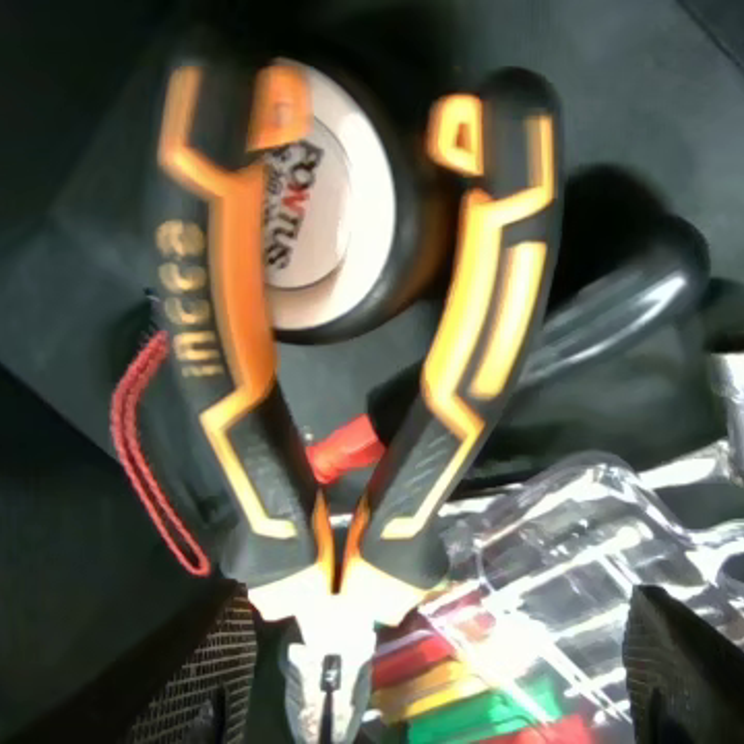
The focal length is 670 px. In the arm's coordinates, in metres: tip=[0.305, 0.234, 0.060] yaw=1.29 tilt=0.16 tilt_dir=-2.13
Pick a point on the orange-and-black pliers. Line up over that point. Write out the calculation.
Orange-and-black pliers: at (236, 102)
Going straight down, the gripper lands at: (487, 408)
Offset right in the image ≈ -0.030 m
Offset up in the image ≈ 0.067 m
Image right, in the arm's axes = (cos(yaw), sin(yaw)) = (cos(1.29), sin(1.29)) = (0.277, 0.961)
Image up, in the arm's axes = (-sin(yaw), cos(yaw)) = (-0.961, 0.277)
Move = offset right · image right + offset up · image up = -0.030 · (0.277, 0.961) + 0.067 · (-0.961, 0.277) = (-0.073, -0.010) m
New position = tip + move = (0.305, 0.234) + (-0.073, -0.010) = (0.232, 0.224) m
Length of the move = √((-0.073)² + (-0.010)²) = 0.074 m
Lined up before moving (within 0.02 m)? 0.074 ≥ 0.02, so no
